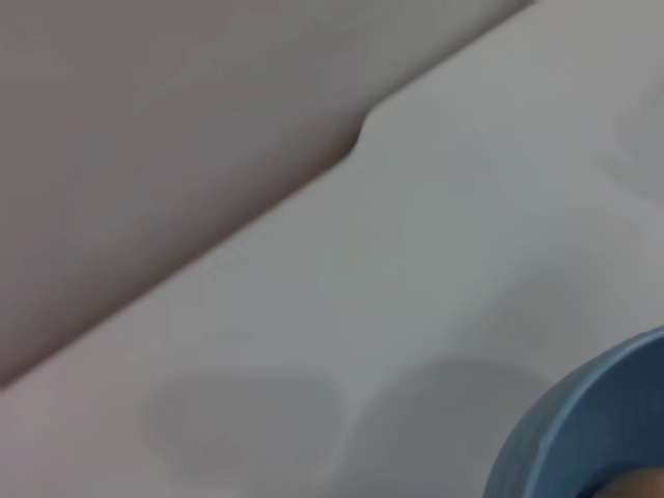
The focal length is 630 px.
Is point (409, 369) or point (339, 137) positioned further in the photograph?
point (339, 137)

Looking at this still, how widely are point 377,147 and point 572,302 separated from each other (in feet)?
0.59

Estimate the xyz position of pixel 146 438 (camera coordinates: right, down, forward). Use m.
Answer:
(-0.098, 0.103, 0.350)

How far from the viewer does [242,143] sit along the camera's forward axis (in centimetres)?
42.0

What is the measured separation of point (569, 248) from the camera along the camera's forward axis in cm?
42.3

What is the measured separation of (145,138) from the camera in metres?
0.36

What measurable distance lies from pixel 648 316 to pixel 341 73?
0.837ft

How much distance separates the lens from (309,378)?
1.214 ft

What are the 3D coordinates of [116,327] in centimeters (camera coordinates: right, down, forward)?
(-12.9, 4.7, 39.3)

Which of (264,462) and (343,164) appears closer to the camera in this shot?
(264,462)

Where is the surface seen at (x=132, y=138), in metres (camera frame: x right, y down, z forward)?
(-0.106, -0.063, 0.351)

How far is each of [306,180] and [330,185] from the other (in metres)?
0.04

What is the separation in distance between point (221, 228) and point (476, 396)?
21.5cm

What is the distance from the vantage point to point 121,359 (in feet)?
1.24

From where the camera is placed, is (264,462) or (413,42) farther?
(413,42)

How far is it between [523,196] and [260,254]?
190 millimetres

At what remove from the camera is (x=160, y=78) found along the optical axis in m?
0.34

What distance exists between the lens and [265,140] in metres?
0.43

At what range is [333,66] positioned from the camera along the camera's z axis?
43.3cm

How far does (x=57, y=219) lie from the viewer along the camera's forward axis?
35.3 cm

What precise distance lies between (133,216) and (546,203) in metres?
0.28
